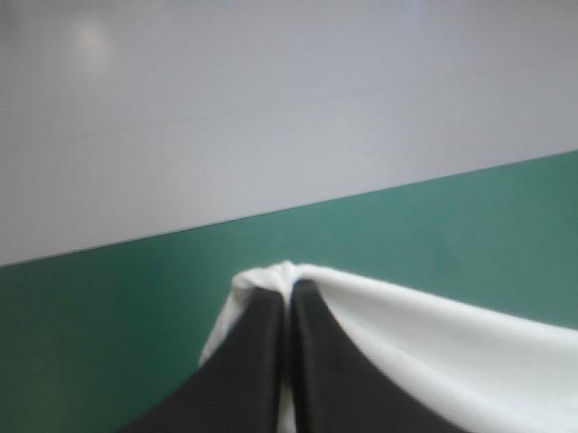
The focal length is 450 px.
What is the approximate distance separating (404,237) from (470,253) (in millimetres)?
103

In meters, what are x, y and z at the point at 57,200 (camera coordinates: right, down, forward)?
(-0.398, 0.011, 0.787)

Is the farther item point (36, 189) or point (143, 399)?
point (36, 189)

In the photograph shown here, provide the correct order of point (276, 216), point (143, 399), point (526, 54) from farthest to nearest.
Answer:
point (526, 54)
point (276, 216)
point (143, 399)

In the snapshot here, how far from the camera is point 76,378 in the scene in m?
0.575

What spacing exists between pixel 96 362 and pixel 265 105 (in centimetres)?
54.8

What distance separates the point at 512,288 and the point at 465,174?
25.8cm

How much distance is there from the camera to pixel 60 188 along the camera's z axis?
0.801m

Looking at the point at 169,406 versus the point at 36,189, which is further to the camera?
the point at 36,189

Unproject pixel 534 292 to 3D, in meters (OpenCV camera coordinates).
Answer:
(0.359, 0.142, 0.651)

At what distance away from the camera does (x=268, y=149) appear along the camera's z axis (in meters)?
0.853

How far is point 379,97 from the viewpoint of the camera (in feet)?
3.082

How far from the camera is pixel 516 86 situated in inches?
38.34

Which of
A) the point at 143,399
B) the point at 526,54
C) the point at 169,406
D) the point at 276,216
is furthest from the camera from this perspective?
the point at 526,54

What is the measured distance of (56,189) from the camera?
2.619ft

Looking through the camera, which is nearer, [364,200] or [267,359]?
[267,359]

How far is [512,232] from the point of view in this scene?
737 millimetres

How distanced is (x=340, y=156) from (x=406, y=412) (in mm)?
801

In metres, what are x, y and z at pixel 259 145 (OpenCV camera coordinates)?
(-0.049, -0.094, 0.857)

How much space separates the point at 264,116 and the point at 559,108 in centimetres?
61.7

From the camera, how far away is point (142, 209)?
0.779 meters

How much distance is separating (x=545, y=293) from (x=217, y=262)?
488 millimetres

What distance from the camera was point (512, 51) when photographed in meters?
1.039
